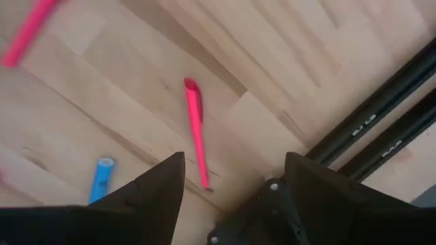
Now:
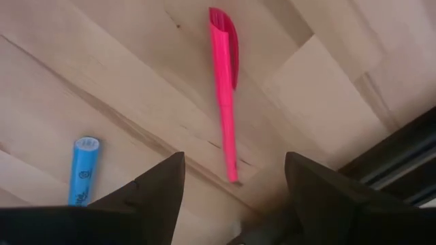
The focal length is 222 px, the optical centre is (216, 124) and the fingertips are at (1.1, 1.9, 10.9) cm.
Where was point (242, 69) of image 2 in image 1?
[205, 111]
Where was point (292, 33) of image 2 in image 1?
[234, 89]
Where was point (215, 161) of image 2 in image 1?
[193, 173]
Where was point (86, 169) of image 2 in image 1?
[104, 180]
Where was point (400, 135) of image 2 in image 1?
[314, 151]
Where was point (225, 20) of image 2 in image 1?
[193, 84]
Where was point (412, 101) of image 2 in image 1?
[317, 128]
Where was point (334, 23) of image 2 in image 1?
[258, 83]
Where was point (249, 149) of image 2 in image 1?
[216, 163]
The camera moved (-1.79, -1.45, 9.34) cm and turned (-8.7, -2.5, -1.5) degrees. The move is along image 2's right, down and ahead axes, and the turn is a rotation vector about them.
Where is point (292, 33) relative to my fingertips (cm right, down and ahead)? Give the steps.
Match in image 1: (234, 89)
Lens distortion: small
Without the rotation = (234, 89) rotated by (8.7, 2.5, 1.5) degrees = (246, 54)
Disparity in x = 246 - 292 = -46 px
Pixels from centre = 246 - 216 = 30 px
Depth = (focal length × move right - pixels from centre × move ahead) / disparity = (222 × (-1.79) - 30 × 9.34) / (-46) = (-397.38 - 280.2) / (-46) = -677.58 / (-46) = 14.7 cm
Right of the camera = (x - centre x) × depth / focal length = (292 - 216) × 14.7 / 222 = 5.0 cm
Down from the camera = (y - centre y) × depth / focal length = (33 - 124) × 14.7 / 222 = -6.0 cm
From the fingertips = (right, down, depth) - fingertips = (5.0, -6.0, 14.7) - (1.1, 1.9, 10.9) = (3.9, -7.9, 3.8) cm
If I closed now, would that point be between the fingertips? no
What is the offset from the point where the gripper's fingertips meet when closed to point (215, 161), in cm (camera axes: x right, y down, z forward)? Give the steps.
Match in image 1: (193, 173)
Lens distortion: small
Without the rotation = (193, 173) rotated by (8.7, 2.5, 1.5) degrees = (202, 138)
Disparity in y = 138 - 161 = -23 px
Pixels from centre = 138 - 124 = 14 px
Depth = (focal length × move down - pixels from centre × move ahead) / disparity = (222 × (-1.45) - 14 × 9.34) / (-23) = (-321.9 - 130.76) / (-23) = -452.66 / (-23) = 19.7 cm
Right of the camera = (x - centre x) × depth / focal length = (215 - 216) × 19.7 / 222 = -0.1 cm
Down from the camera = (y - centre y) × depth / focal length = (161 - 124) × 19.7 / 222 = 3.3 cm
From the fingertips = (right, down, depth) - fingertips = (-0.1, 3.3, 19.7) - (1.1, 1.9, 10.9) = (-1.2, 1.4, 8.8) cm
If I closed now, would that point be between the fingertips? no
